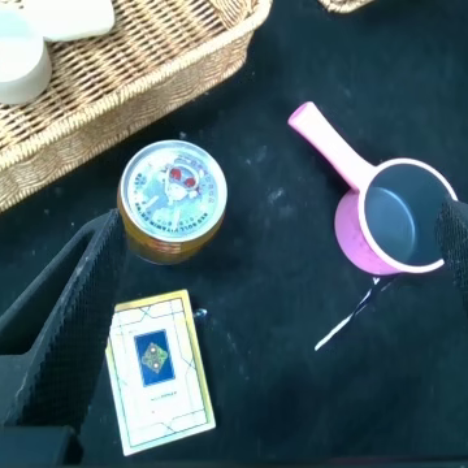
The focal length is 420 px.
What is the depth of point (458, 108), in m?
0.408
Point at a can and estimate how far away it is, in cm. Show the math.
Position in the image: (172, 195)
Endpoints: (117, 202), (225, 202)
Apparent size = 225 - 117 = 108 px
Actual size ≈ 6.0 cm
Depth = focal length * actual size / apparent size = 420 * 6.0 / 108 = 23.3 cm
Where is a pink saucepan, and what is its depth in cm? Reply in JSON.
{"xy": [391, 202], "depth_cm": 36.3}
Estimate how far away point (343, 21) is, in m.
0.392
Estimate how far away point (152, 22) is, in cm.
33.9
